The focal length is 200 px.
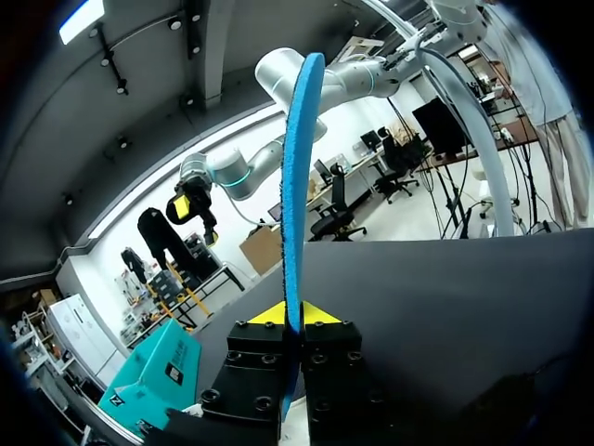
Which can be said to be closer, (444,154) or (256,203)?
(444,154)

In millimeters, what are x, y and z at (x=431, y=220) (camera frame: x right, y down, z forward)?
(1460, -78, 1740)

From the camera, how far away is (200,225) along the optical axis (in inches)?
115.00

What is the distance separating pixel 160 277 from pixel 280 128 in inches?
133.76

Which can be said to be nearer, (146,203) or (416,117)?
(416,117)

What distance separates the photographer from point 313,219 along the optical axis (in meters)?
3.422

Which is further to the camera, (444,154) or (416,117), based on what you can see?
(444,154)

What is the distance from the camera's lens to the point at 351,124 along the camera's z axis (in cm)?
407.7

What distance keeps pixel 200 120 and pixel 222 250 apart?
7.427 feet

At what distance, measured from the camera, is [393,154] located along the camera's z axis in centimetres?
261.7

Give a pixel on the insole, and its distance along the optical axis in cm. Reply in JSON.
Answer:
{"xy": [299, 186], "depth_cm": 7.8}

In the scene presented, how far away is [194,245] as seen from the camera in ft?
8.292

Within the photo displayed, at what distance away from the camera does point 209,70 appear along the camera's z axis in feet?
5.626

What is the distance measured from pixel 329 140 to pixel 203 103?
103.36 inches

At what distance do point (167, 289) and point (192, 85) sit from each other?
3.170 meters

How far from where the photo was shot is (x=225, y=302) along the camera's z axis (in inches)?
117.47

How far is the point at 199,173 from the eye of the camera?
45.7cm

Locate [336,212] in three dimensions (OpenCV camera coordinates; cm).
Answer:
(53.0, -20.0, 247.3)
